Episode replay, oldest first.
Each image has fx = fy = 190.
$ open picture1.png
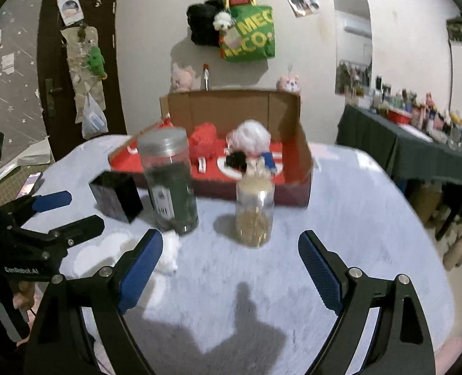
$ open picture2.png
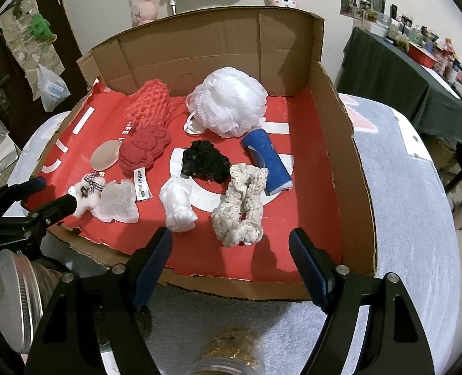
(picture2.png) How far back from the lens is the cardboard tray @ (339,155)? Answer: Approximately 137 mm.
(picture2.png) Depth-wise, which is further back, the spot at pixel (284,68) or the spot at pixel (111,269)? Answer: The spot at pixel (284,68), it's more distant.
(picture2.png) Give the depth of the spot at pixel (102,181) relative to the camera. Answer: The spot at pixel (102,181) sits about 198 mm away.
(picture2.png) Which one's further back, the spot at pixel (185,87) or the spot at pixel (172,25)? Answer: The spot at pixel (185,87) is further away.
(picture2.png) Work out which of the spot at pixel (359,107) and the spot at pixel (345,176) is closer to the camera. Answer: The spot at pixel (345,176), it seems.
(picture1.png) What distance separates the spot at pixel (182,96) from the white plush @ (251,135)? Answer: 235 mm
